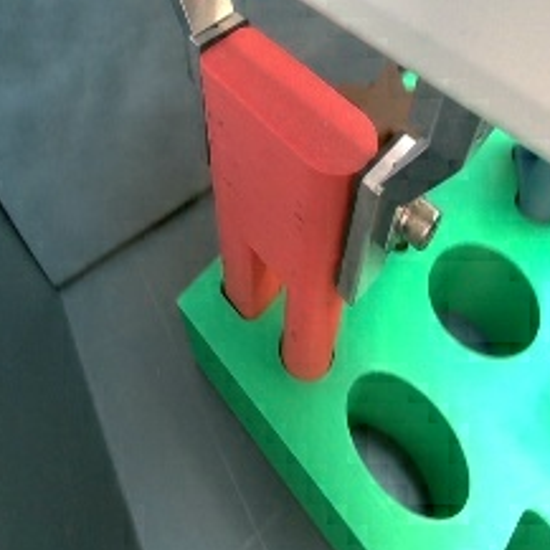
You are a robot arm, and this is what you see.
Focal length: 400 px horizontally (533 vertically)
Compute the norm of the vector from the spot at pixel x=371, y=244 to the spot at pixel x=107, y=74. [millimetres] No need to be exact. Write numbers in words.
Two hundred thirty-two millimetres.
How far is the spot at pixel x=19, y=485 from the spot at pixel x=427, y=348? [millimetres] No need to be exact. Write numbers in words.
One hundred eighty-one millimetres.
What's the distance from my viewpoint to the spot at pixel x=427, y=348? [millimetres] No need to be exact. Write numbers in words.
One hundred ninety millimetres.
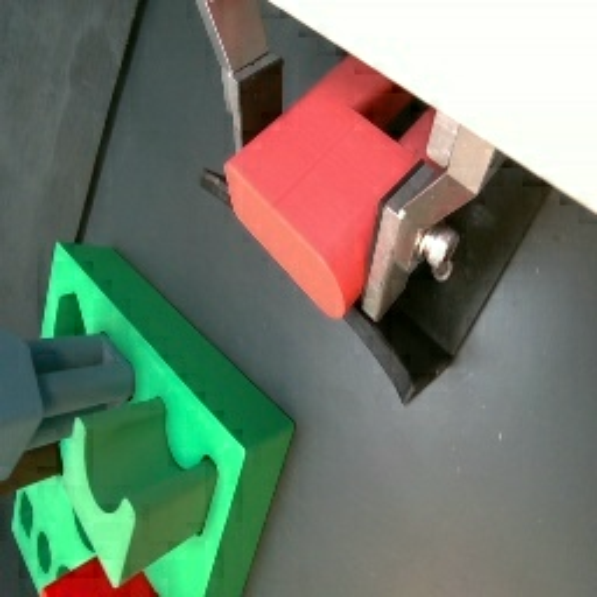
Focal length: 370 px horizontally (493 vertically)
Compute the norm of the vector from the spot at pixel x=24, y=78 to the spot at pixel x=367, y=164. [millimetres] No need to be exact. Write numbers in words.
Three hundred thirty-two millimetres.
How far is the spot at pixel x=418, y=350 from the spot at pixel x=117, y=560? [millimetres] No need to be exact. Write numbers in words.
One hundred fifty-five millimetres.
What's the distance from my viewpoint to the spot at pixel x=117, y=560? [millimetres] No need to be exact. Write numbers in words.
One hundred seventy millimetres.
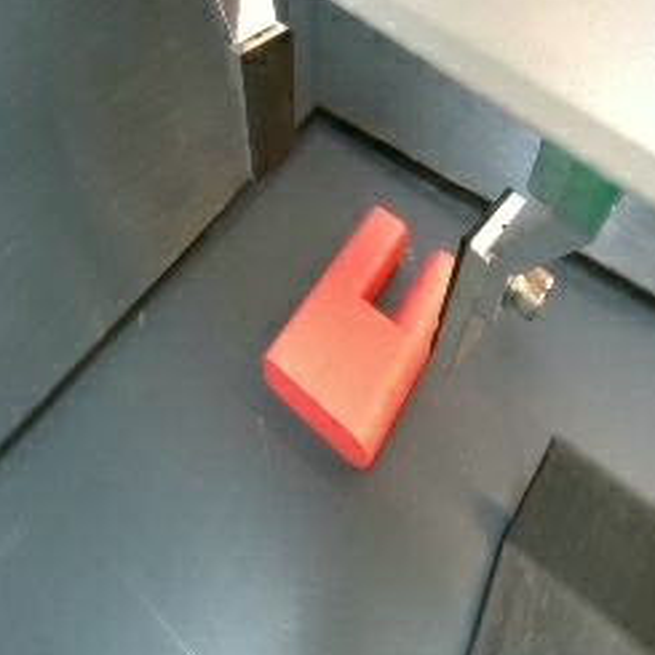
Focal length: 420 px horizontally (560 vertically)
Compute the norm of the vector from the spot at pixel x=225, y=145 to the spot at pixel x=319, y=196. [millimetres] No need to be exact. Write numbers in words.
Sixty-six millimetres.
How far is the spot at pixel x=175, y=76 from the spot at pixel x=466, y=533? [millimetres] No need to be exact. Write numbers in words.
Two hundred forty-three millimetres.
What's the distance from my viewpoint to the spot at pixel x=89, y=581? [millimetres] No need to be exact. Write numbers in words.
One hundred seventy-six millimetres.
